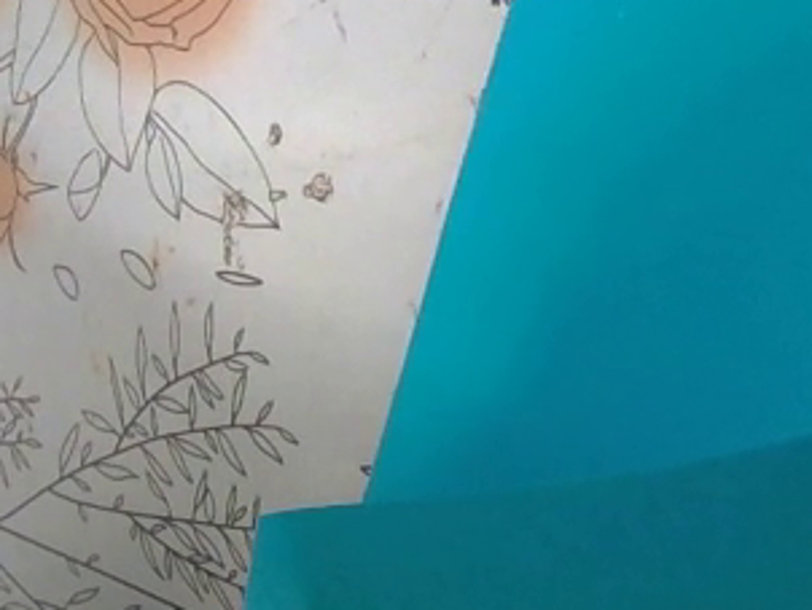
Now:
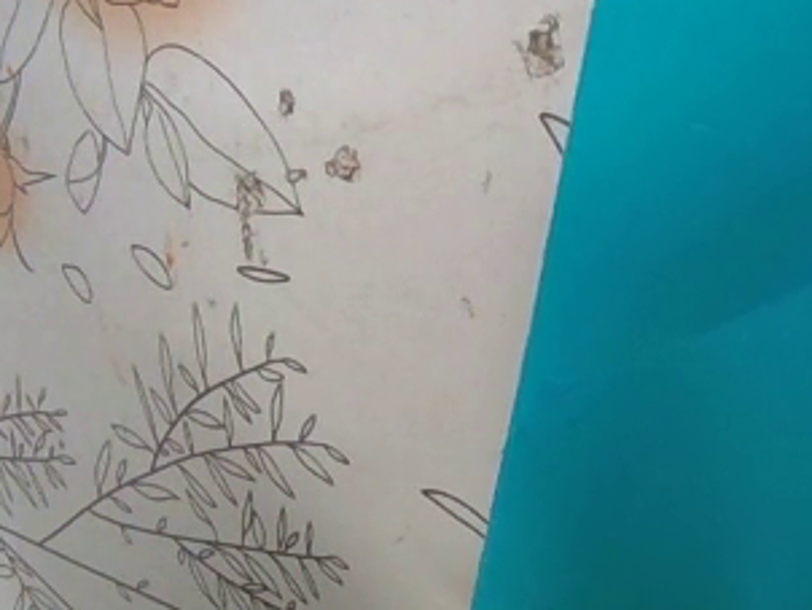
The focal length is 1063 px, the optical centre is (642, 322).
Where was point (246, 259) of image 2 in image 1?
[225, 264]
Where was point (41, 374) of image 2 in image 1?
[19, 364]
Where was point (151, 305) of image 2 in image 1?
[134, 302]
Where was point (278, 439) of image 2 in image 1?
[236, 422]
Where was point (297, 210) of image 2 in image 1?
[274, 224]
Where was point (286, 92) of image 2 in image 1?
[275, 126]
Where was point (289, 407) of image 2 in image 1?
[249, 394]
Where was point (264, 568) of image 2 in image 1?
[211, 540]
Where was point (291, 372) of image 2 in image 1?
[255, 363]
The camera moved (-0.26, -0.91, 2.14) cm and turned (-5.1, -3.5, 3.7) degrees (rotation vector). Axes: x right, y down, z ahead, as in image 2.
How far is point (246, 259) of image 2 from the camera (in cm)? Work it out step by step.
Match in image 1: (225, 264)
Lens distortion: small
Without the rotation = (225, 264) rotated by (5.1, 3.5, -3.7) degrees = (290, 195)
Shift in y = 195 − 259 = -64 px
Pixels from centre = 195 − 322 = -127 px
Depth = (focal length × move down − pixels from centre × move ahead) / shift = (1063 × (-0.91) − (-127) × 2.14) / (-64) = (-967.33 − (-271.78)) / (-64) = -695.55 / (-64) = 10.9 cm
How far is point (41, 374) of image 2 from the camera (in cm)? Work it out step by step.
Match in image 1: (19, 364)
Lens distortion: small
Without the rotation = (19, 364) rotated by (5.1, 3.5, -3.7) degrees = (105, 306)
Shift in y = 306 − 374 = -68 px
Pixels from centre = 306 − 322 = -16 px
Depth = (focal length × move down − pixels from centre × move ahead) / shift = (1063 × (-0.91) − (-16) × 2.14) / (-68) = (-967.33 − (-34.24)) / (-68) = -933.09 / (-68) = 13.7 cm
